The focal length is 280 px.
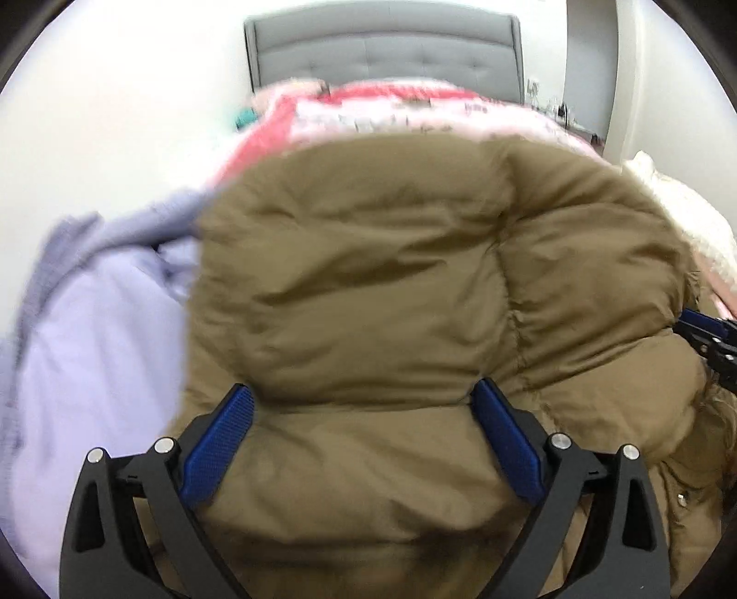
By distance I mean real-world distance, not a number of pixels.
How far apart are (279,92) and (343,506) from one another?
4.477 feet

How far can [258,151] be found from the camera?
0.56 metres

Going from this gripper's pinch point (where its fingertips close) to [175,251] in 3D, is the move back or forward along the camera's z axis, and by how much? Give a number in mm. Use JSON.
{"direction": "forward", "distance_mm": 64}

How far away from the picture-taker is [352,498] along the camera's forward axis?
0.07 metres

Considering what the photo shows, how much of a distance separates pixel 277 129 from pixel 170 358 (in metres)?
0.80

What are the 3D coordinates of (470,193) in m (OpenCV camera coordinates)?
(0.046, -0.049, 0.109)

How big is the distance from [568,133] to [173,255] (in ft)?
4.23

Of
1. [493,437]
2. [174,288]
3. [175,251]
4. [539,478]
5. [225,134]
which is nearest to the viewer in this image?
[539,478]

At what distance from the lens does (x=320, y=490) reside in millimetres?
72

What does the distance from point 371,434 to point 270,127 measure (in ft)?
2.93

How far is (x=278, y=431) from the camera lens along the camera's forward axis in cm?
9.6

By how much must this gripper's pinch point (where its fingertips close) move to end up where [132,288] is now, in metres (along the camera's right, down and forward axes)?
(-0.156, -0.048, 0.012)

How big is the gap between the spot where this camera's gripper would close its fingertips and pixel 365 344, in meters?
0.04

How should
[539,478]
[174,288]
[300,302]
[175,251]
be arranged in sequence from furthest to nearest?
[175,251] → [174,288] → [300,302] → [539,478]

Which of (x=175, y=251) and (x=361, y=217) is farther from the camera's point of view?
(x=175, y=251)

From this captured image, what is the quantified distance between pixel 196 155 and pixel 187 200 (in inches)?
30.69

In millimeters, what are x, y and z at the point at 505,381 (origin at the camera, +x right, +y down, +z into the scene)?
(60, 32, 108)

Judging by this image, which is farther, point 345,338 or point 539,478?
point 345,338

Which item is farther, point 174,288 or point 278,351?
point 174,288

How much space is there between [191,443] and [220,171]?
1.897ft

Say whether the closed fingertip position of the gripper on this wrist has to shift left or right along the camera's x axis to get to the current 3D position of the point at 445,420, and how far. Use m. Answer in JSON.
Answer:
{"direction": "right", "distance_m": 0.030}

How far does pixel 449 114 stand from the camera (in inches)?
28.19

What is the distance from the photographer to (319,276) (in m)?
0.11

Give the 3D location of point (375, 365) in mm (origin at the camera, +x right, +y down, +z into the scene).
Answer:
(4, 20, 99)

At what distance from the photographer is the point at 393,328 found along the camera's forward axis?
0.10 metres

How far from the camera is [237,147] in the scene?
0.56 meters

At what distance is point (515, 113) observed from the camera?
0.84m
